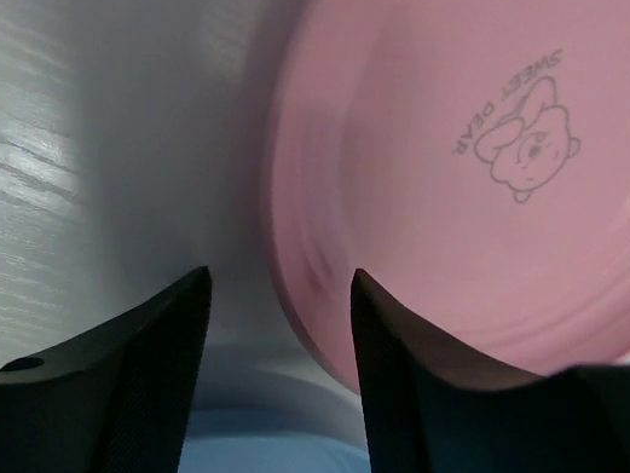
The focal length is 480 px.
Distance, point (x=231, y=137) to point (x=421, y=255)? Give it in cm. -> 8.0 cm
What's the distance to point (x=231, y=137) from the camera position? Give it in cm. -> 13.1 cm
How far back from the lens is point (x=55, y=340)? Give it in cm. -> 14.2 cm
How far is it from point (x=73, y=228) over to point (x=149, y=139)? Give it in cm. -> 3.3 cm
